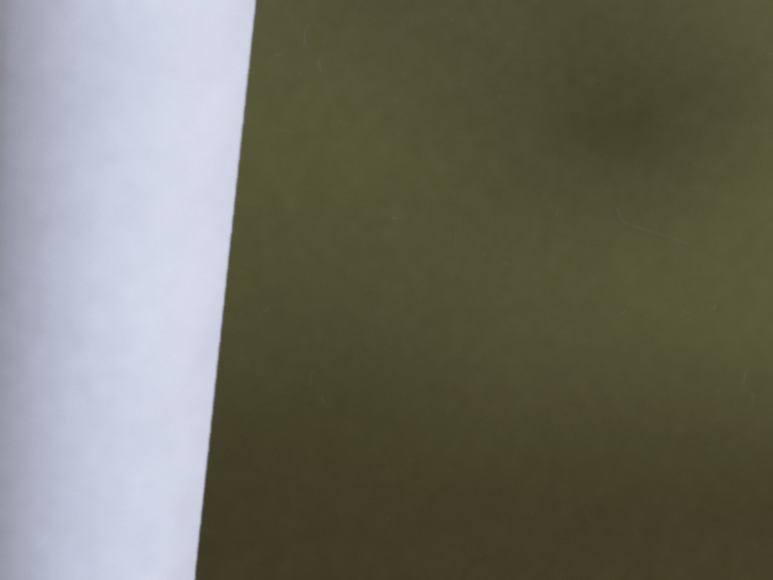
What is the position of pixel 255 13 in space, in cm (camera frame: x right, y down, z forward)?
(-6.2, -13.2, 114.4)

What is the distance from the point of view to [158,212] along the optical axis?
613 millimetres

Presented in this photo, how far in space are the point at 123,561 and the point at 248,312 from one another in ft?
1.95

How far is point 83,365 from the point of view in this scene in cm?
64.0

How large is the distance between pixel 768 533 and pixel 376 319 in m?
0.29

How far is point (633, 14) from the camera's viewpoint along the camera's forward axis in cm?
114.9

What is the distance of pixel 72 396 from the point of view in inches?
25.48

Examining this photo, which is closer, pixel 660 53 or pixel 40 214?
pixel 40 214

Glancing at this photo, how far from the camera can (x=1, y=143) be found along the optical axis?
598 mm

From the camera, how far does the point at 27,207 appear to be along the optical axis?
0.61 metres

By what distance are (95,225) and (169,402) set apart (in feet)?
0.24

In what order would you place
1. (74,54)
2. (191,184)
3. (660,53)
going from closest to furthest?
1. (74,54)
2. (191,184)
3. (660,53)

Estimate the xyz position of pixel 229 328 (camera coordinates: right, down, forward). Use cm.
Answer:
(-8.4, 2.1, 129.4)

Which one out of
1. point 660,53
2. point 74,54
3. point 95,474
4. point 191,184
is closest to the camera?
point 74,54

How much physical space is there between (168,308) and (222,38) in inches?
3.31

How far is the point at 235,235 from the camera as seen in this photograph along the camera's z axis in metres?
1.25

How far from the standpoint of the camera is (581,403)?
1.34 m

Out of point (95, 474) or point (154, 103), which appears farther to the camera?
point (95, 474)

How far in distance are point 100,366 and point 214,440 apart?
71.9 cm

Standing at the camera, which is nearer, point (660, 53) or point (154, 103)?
point (154, 103)

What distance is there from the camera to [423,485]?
1.39 meters

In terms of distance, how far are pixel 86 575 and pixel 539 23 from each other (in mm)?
528

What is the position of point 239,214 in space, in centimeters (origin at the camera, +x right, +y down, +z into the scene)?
(-7.6, -3.9, 123.6)
